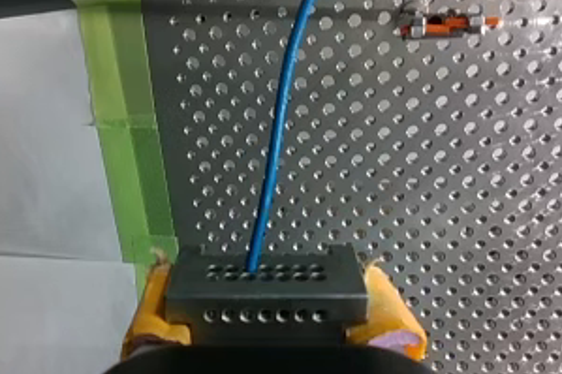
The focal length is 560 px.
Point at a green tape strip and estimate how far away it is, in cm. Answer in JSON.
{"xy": [111, 17], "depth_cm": 42.2}
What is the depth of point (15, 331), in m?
0.546
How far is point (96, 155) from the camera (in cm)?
46.1
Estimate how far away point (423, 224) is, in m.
0.440
